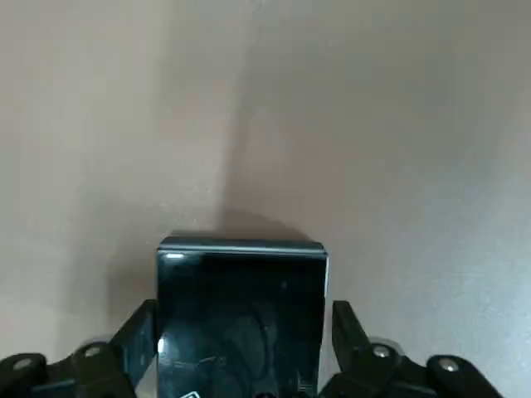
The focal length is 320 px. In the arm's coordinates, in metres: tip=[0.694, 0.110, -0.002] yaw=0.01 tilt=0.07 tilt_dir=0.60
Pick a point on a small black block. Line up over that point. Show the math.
Small black block: at (240, 320)
Going straight down, the gripper lands at: (249, 307)
Gap right in the picture ≈ -0.004 m
Gap up in the picture ≈ 0.003 m
Picture right, in the arm's axes = (cos(yaw), sin(yaw)) = (cos(0.01), sin(0.01)) = (1.000, 0.010)
Picture up, in the arm's axes = (-sin(yaw), cos(yaw)) = (-0.010, 1.000)
Move = gap right · picture right + gap up · picture up = -0.004 · (1.000, 0.010) + 0.003 · (-0.010, 1.000) = (-0.004, 0.003) m
Target = tip + move = (0.694, 0.110) + (-0.004, 0.003) = (0.690, 0.113) m
Length of the move = √((-0.004)² + 0.003²) = 0.005 m
Lined up already (within 0.02 m)? 0.005 < 0.02, so yes
